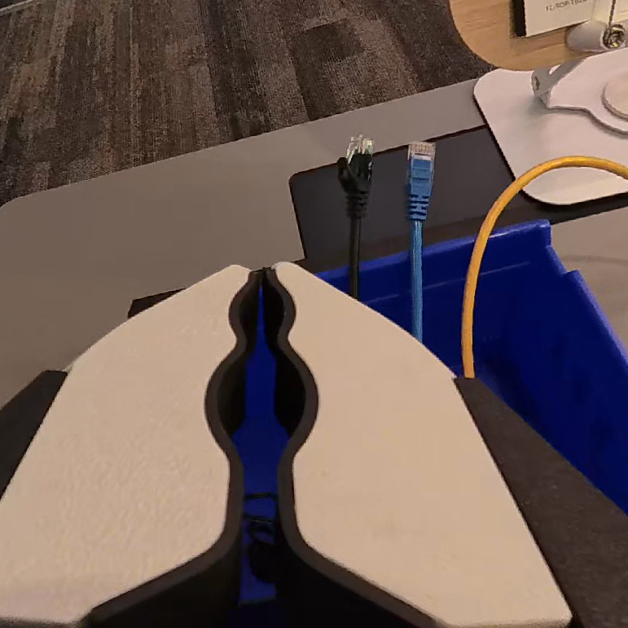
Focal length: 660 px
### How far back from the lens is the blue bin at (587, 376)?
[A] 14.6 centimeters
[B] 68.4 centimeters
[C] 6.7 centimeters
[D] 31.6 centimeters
D

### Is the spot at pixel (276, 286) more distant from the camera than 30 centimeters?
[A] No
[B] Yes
A

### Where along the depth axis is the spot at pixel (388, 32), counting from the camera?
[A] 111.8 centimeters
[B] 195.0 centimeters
B

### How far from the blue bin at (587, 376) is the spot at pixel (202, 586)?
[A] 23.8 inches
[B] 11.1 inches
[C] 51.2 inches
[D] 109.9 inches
B

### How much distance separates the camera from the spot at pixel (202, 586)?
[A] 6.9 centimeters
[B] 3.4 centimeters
A

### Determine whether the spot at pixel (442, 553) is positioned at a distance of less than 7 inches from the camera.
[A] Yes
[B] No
A

